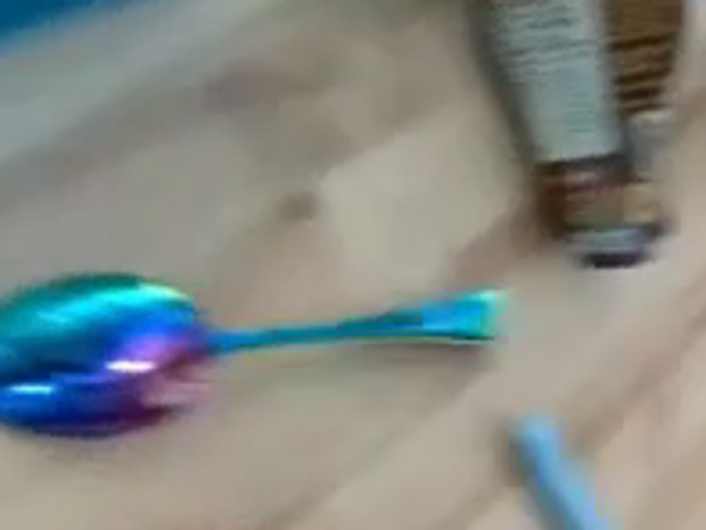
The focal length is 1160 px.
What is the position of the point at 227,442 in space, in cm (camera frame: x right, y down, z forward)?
(-3.7, 5.3, 34.0)

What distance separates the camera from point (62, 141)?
0.32m

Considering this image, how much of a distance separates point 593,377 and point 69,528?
0.765ft

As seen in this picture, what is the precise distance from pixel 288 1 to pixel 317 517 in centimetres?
16.4

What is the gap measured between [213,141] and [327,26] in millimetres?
65

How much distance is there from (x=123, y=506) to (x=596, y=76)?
0.23 metres

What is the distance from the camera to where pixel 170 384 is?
0.31 metres

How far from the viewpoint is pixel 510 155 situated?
44.5cm

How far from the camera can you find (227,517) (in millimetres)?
336

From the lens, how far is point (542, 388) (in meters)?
0.44

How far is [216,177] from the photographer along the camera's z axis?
0.35m

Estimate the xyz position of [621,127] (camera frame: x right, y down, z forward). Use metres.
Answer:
(0.097, -0.049, 0.428)

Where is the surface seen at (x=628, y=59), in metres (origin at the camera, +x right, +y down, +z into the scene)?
(0.098, -0.072, 0.423)

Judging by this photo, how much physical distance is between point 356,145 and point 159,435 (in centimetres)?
12.3

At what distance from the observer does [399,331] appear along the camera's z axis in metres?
0.38

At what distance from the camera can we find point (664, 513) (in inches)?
18.86

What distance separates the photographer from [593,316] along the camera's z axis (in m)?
0.47

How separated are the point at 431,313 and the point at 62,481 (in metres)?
0.14
